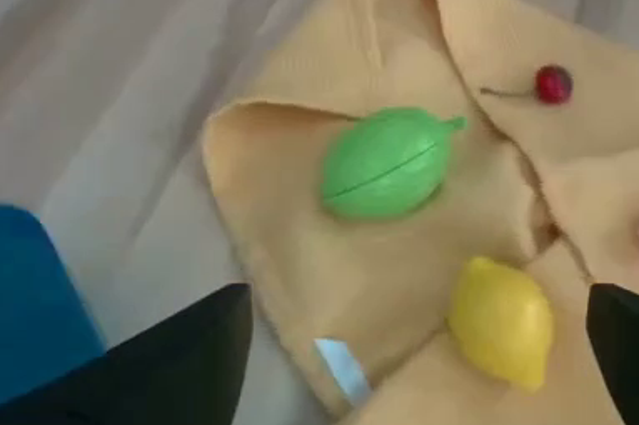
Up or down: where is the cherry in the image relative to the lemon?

up

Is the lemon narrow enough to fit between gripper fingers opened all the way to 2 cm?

no

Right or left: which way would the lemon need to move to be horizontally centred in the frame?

left

